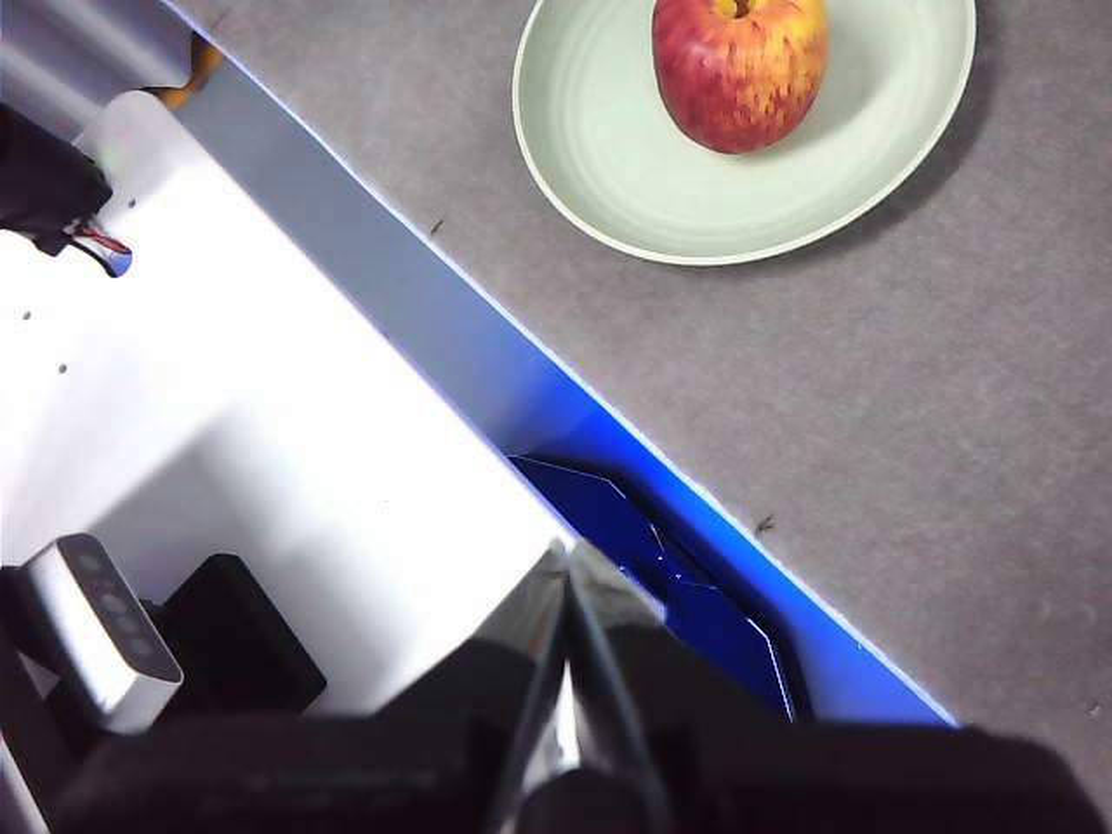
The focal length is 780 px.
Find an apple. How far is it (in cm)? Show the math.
Location: (739, 65)
Endpoints: (657, 76), (822, 76)
Apparent size = 822 - 657 = 165 px
Real size: about 6.4 cm
Distance from the camera = focal length * real size / apparent size = 780 * 6.4 / 165 = 30.3 cm
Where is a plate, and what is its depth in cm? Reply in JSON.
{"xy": [662, 198], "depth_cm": 36.4}
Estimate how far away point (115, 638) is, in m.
0.251
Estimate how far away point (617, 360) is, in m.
0.354
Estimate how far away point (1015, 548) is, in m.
0.291
